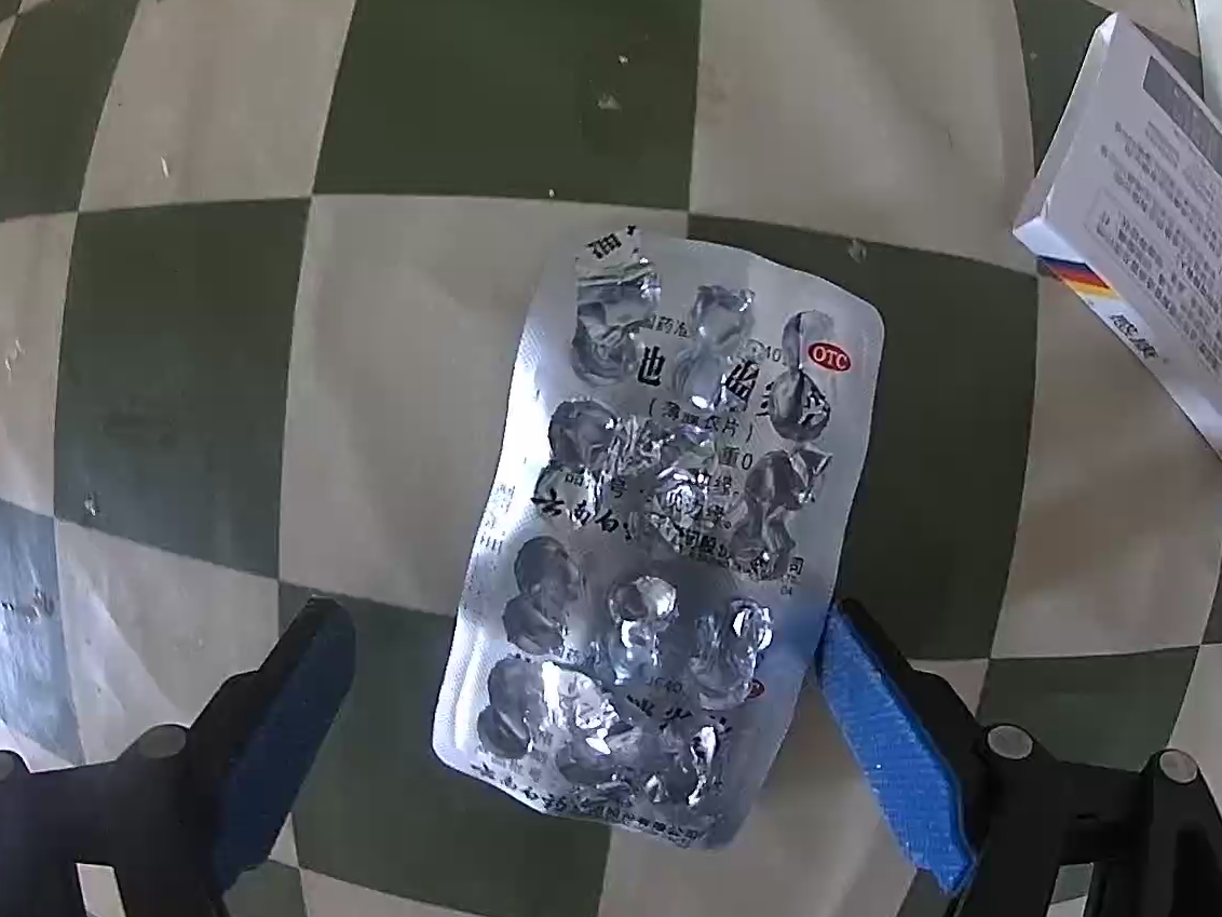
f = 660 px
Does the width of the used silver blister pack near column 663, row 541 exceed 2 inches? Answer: yes
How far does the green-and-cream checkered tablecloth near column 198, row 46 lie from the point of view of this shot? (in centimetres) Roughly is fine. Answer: 14
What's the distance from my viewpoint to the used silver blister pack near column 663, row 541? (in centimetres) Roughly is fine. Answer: 11
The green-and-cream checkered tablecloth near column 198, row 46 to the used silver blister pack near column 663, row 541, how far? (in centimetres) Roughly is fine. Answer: 18
